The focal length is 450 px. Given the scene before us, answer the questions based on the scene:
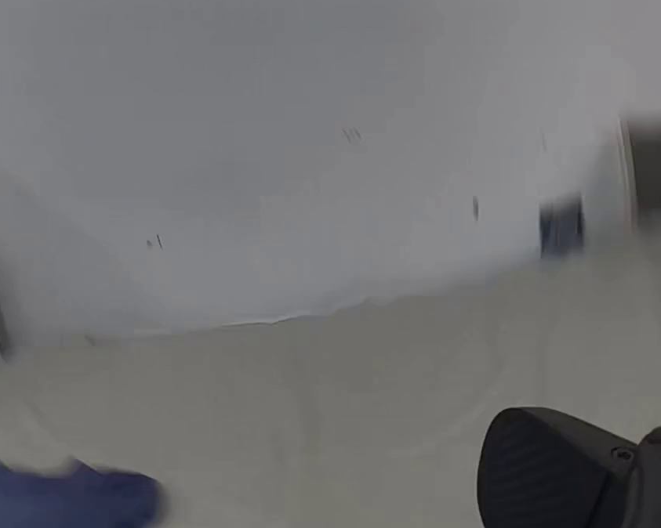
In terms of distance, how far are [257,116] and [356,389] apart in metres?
0.82

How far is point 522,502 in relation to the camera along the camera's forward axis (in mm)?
77

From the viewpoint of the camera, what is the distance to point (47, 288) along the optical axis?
48.94 inches

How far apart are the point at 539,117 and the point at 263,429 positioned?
4.051 ft

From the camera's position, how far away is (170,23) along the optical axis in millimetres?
1121

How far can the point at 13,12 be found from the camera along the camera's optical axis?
103.5 cm

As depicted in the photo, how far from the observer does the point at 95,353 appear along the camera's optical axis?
96.0 centimetres

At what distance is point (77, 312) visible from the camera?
126.8cm

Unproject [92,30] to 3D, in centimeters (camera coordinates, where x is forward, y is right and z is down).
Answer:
(109.3, -71.5, -71.4)

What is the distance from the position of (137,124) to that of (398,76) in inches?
31.27

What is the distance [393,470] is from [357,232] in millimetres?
845

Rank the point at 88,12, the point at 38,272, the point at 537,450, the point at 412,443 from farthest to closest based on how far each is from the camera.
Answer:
the point at 38,272 → the point at 88,12 → the point at 412,443 → the point at 537,450

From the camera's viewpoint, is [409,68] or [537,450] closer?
[537,450]

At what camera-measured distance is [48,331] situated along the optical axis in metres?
1.10

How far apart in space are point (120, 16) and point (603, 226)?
1.74 meters

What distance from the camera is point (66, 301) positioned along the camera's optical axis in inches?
49.52

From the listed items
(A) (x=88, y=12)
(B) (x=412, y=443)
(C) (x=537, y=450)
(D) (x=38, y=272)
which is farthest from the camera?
(D) (x=38, y=272)

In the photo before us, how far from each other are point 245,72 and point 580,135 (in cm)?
112.0

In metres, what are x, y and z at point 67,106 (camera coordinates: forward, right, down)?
(1.136, -0.799, -0.475)

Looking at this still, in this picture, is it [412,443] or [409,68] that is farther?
[409,68]

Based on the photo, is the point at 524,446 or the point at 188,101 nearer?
the point at 524,446

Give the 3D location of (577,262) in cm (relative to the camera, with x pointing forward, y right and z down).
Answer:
(126.3, 76.4, 2.0)

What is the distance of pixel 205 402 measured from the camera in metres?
0.74
